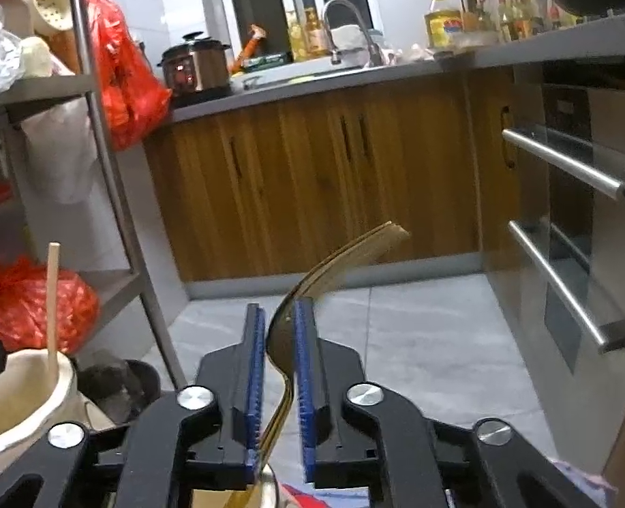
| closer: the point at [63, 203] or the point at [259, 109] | the point at [63, 203] |
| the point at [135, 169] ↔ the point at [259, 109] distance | 0.51 m |
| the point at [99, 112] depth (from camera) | 0.72 m |
